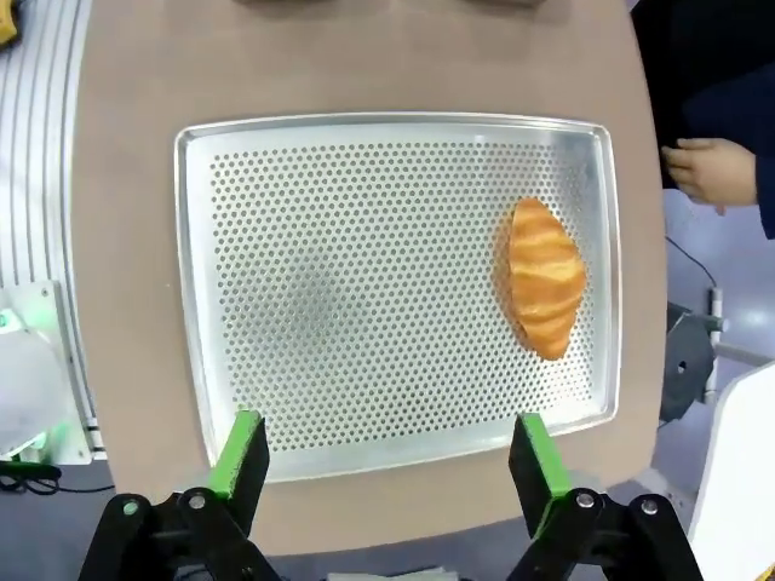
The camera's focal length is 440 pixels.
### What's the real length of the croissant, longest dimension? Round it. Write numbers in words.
fourteen centimetres

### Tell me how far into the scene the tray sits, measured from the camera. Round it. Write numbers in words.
thirty-six centimetres

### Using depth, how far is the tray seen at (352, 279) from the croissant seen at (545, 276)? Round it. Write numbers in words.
sixteen centimetres

